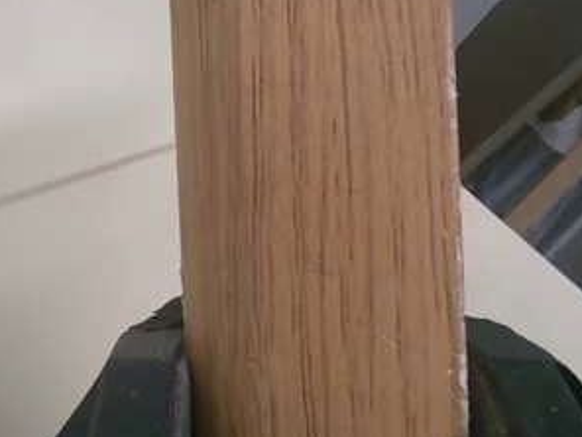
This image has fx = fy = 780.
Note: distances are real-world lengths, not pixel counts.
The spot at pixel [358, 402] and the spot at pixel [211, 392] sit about 1.5 centimetres from each other.
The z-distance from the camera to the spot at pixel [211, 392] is 7.9 centimetres.
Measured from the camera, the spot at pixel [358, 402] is 7.5 centimetres away.
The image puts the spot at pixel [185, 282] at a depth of 8.8 centimetres.
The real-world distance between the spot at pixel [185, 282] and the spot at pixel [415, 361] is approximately 2.8 centimetres.
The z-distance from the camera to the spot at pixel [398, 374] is 7.6 centimetres.
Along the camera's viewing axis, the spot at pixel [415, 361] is 7.6 centimetres out.
